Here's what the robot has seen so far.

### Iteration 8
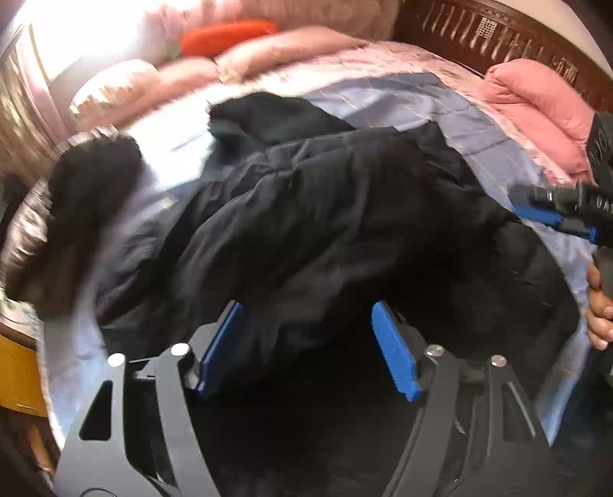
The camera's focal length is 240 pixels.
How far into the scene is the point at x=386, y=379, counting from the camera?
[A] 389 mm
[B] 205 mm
[B]

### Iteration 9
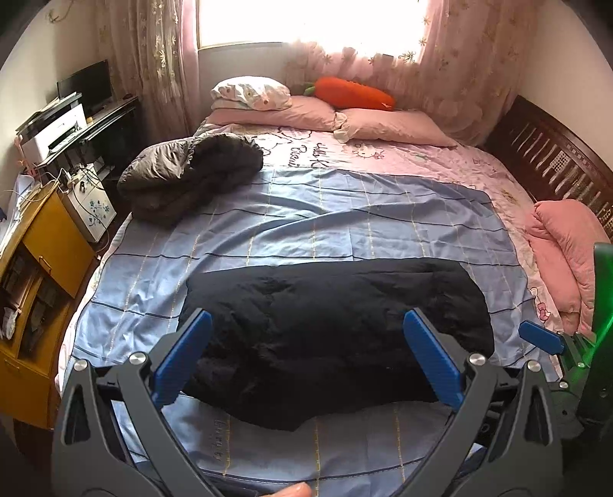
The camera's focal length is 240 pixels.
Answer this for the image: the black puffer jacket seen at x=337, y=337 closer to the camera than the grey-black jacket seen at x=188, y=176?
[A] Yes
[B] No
[A]
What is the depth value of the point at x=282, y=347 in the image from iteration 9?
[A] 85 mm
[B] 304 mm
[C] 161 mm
[B]
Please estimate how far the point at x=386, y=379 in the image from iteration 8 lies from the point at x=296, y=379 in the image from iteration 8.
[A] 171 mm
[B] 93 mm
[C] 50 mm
[B]
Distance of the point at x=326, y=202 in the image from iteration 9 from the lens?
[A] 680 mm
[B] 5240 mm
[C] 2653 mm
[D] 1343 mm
[A]
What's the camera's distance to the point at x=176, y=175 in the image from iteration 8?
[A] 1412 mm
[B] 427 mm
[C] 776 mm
[B]
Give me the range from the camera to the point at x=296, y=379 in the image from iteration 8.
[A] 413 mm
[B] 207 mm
[B]
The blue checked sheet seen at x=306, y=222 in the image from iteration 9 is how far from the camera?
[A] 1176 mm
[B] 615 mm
[B]
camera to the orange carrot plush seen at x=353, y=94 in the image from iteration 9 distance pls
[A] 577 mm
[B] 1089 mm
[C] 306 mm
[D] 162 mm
[B]
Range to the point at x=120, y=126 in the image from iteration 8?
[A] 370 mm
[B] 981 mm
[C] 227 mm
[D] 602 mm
[D]
